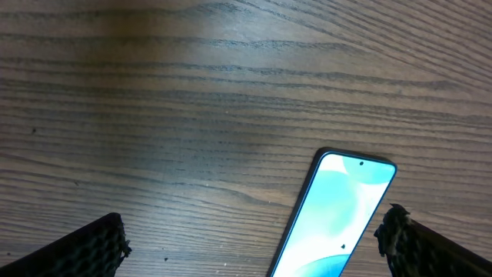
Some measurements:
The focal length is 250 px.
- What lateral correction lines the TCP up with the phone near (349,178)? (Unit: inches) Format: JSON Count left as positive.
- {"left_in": -3.4}
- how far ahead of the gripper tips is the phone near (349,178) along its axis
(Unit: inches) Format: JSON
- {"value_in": 3.9}
